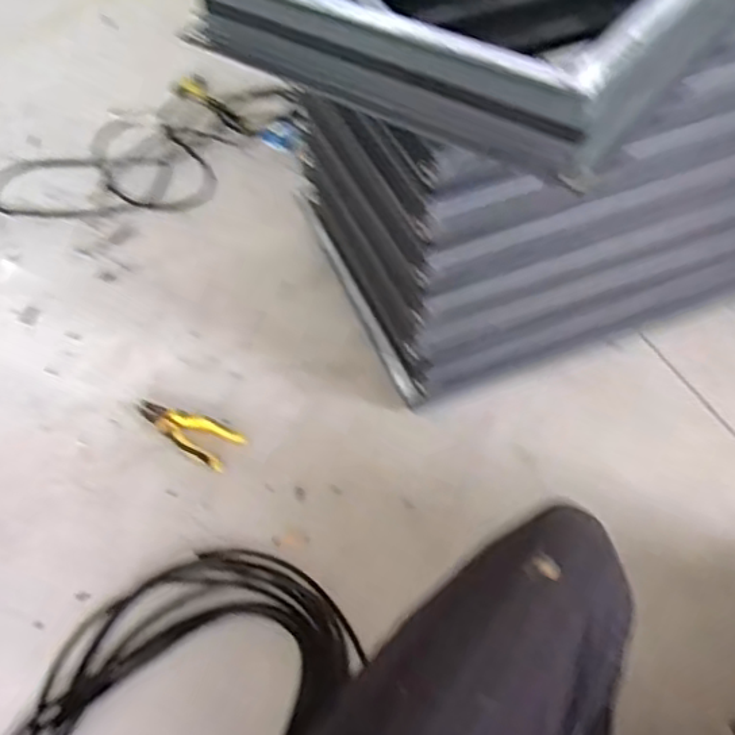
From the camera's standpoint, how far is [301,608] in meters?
1.032

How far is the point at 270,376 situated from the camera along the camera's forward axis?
1333 millimetres

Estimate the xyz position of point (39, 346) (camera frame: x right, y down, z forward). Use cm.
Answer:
(-58.7, -3.8, 138.8)

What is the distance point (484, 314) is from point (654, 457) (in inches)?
13.11

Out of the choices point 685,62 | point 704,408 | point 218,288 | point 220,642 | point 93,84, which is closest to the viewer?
point 685,62

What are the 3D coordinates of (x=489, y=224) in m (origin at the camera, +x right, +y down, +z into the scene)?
(0.159, -0.185, 1.008)

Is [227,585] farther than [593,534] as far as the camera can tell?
Yes

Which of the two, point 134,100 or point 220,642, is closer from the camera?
point 220,642

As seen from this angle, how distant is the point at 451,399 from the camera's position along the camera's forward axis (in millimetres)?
1248

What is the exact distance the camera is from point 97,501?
3.880 ft

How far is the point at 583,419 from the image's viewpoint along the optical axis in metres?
1.202

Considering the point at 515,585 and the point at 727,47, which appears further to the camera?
the point at 727,47

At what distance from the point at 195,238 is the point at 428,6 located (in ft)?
2.008

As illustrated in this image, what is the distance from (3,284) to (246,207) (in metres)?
0.488

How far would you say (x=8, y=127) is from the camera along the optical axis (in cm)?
172.4

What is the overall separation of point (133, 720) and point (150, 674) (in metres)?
0.058

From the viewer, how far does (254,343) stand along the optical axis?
1.380 meters

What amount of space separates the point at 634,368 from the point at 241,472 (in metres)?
0.654

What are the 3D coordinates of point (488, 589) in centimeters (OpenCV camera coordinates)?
(8.1, 14.9, 52.1)

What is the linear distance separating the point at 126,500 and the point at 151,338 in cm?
33.4

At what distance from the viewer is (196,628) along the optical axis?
1.039m

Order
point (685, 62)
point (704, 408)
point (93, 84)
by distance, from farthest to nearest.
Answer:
point (93, 84)
point (704, 408)
point (685, 62)

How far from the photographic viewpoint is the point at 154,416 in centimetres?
126.8
